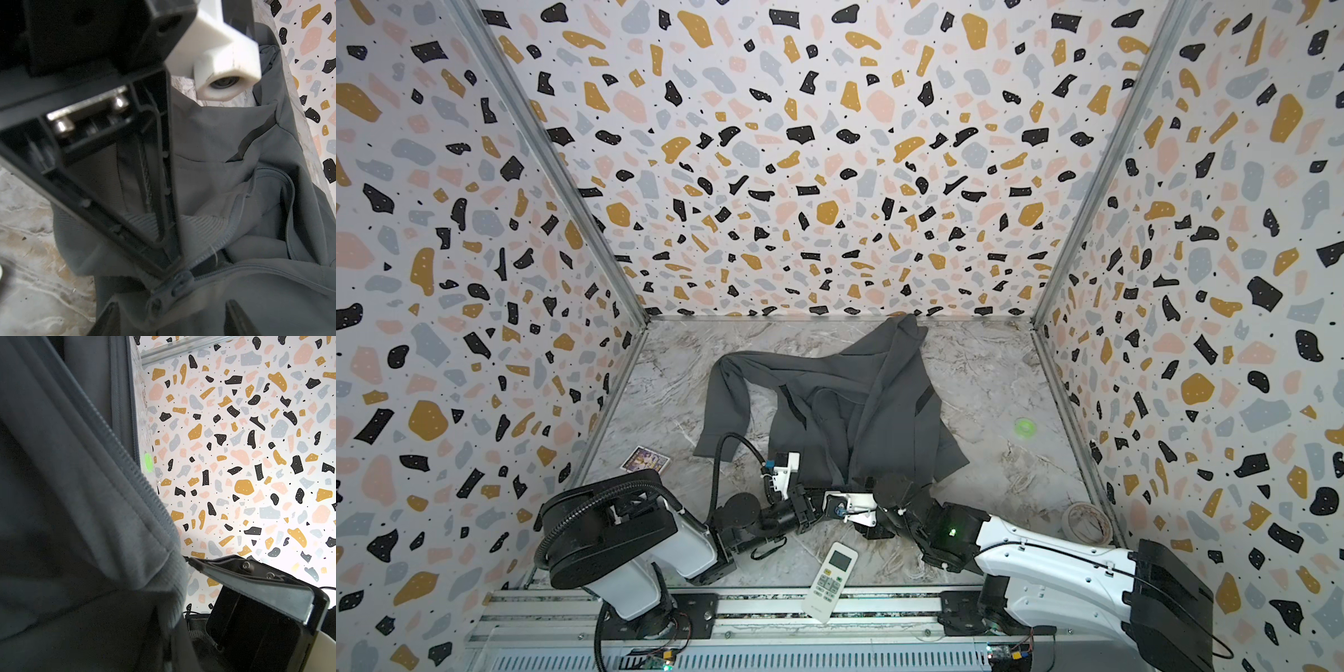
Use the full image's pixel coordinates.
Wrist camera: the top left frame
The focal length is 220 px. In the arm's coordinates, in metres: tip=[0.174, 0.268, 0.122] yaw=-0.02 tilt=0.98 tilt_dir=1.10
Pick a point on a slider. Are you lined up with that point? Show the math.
Slider: pixel (181, 281)
Where the gripper would land, going straight down: (101, 298)
Offset right in the image ≈ 0.005 m
Offset up in the image ≈ 0.012 m
Image right, in the arm's axes = (cos(yaw), sin(yaw)) = (cos(-0.02), sin(-0.02)) = (1.000, -0.020)
Image up, in the arm's axes = (-sin(yaw), cos(yaw)) = (0.020, 1.000)
Move = offset right × image right + offset up × image up = 0.005 × (1.000, -0.020) + 0.012 × (0.020, 1.000) = (0.005, 0.012) m
Target = tip + move = (0.174, 0.268) + (0.005, 0.012) = (0.179, 0.280) m
Length of the move = √(0.005² + 0.012²) = 0.013 m
Lined up (within 0.02 m)? 0.013 < 0.02, so yes
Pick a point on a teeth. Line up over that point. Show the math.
Teeth: pixel (290, 212)
Where the gripper would land, going straight down: (101, 298)
Offset right in the image ≈ 0.269 m
Offset up in the image ≈ 0.101 m
Image right, in the arm's axes = (cos(yaw), sin(yaw)) = (cos(-0.02), sin(-0.02)) = (1.000, -0.020)
Image up, in the arm's axes = (-sin(yaw), cos(yaw)) = (0.020, 1.000)
Move = offset right × image right + offset up × image up = 0.269 × (1.000, -0.020) + 0.101 × (0.020, 1.000) = (0.271, 0.096) m
Target = tip + move = (0.174, 0.268) + (0.271, 0.096) = (0.445, 0.364) m
Length of the move = √(0.271² + 0.096²) = 0.288 m
Lined up before moving (within 0.02 m)? 0.288 ≥ 0.02, so no
